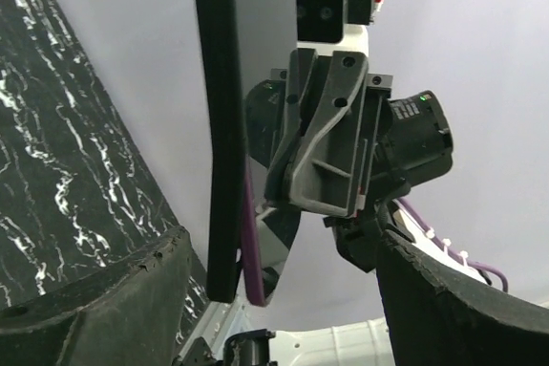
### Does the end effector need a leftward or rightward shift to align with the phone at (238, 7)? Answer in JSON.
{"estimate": "left"}

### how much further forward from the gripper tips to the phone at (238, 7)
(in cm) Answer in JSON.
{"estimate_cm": 3.0}

